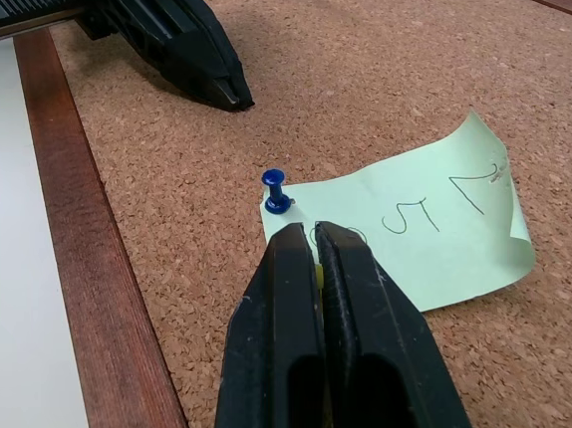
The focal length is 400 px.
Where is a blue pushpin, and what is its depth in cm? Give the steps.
Position in the image: (276, 193)
Edges: (274, 168), (280, 213)
Size in the image = √((280 - 274)² + (213 - 168)²) = 45 px
Physical size ≈ 1.4 cm
Distance = focal length × physical size / size in the image = 400 × 1.4 / 45 = 12.4 cm
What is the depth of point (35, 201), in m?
0.13
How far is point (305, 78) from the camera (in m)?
0.17
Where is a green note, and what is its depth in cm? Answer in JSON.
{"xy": [418, 228], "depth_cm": 11.4}
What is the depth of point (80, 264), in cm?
10.7
